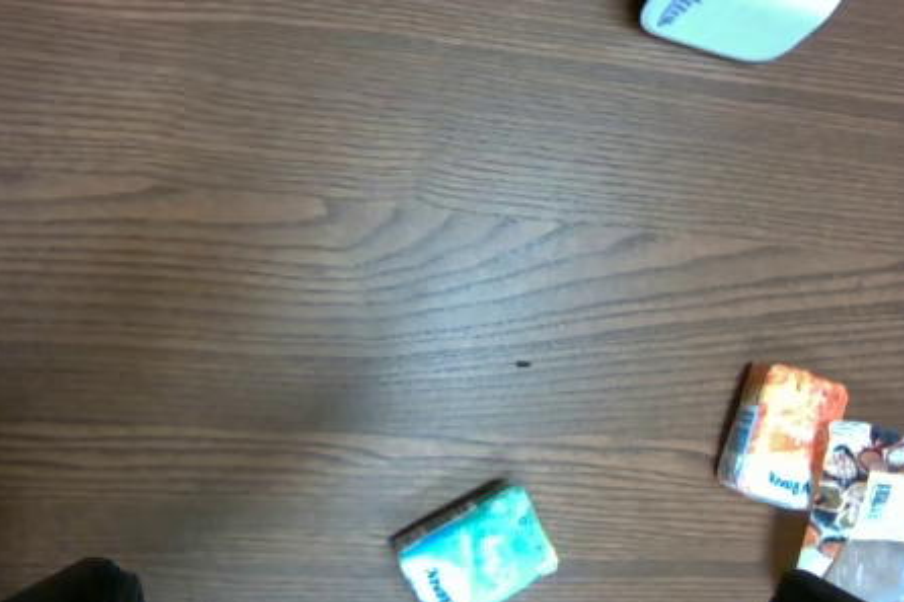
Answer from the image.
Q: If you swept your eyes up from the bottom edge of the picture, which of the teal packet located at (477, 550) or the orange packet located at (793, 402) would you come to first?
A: the teal packet
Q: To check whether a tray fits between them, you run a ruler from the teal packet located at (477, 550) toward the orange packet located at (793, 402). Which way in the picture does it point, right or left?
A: right
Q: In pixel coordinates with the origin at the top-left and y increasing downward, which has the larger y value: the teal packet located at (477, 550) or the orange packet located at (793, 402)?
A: the teal packet
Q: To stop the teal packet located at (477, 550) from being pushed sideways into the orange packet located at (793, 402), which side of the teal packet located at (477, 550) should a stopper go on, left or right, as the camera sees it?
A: right
